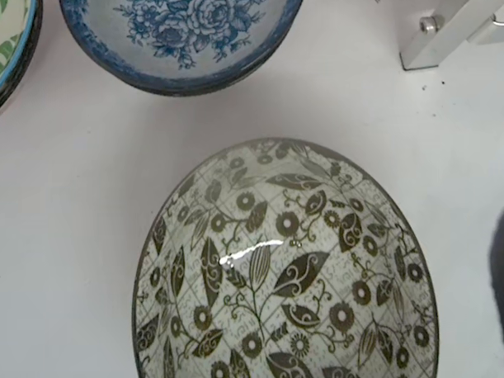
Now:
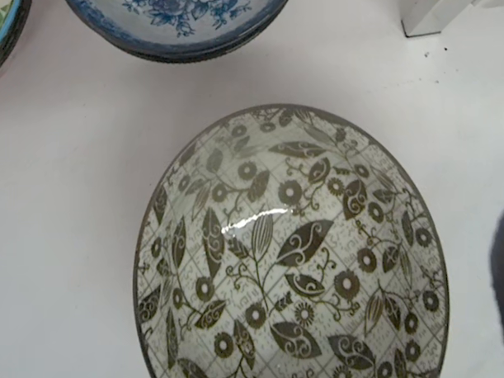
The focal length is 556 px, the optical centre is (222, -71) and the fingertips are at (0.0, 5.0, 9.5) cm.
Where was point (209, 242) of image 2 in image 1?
[207, 271]
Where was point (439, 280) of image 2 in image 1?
[429, 315]
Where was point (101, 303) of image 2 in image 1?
[100, 332]
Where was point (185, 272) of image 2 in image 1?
[183, 301]
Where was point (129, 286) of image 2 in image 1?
[127, 315]
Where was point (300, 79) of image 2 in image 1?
[297, 112]
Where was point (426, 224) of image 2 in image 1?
[418, 260]
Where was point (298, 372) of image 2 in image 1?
out of view
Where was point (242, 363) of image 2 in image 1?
out of view
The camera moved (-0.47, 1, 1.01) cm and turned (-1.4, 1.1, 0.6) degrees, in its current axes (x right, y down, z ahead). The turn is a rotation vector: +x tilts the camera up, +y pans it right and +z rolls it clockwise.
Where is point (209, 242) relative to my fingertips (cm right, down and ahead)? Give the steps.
Same point in image 1: (207, 271)
Lens distortion: small, but non-square pixels can throw off triangulation
Depth by eye ≈ 23.5 cm
Right of the camera ≈ -0.6 cm
Down from the camera ≈ 12.4 cm
Offset = (right, down, depth) - fingertips = (-0.6, 12.4, 23.5) - (0.0, 5.0, 9.5) = (-0.6, 7.4, 14.0) cm
If I closed now, would that point be between the fingertips? no
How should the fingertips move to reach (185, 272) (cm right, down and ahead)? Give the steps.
Same point in image 1: (183, 301)
Lens distortion: small, but non-square pixels can throw off triangulation
Depth by eye ≈ 22.5 cm
Right of the camera ≈ -1.5 cm
Down from the camera ≈ 13.0 cm
Offset = (right, down, depth) - fingertips = (-1.5, 13.0, 22.5) - (0.0, 5.0, 9.5) = (-1.5, 8.0, 13.0) cm
If I closed now, would that point be between the fingertips? no
